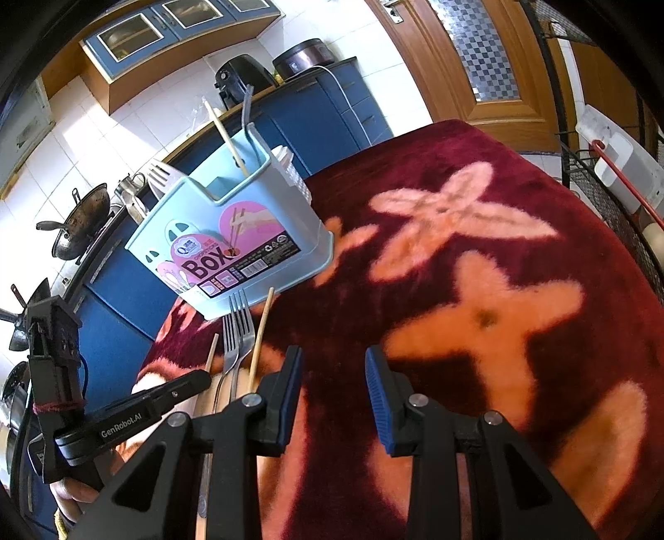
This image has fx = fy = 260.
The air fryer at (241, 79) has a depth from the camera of 80.7 cm.
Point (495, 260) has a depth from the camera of 13.2 cm.
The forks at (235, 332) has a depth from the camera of 22.2 cm.
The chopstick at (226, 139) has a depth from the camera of 19.1 cm.
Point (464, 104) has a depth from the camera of 94.1 cm.
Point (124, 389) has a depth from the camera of 54.9 cm.
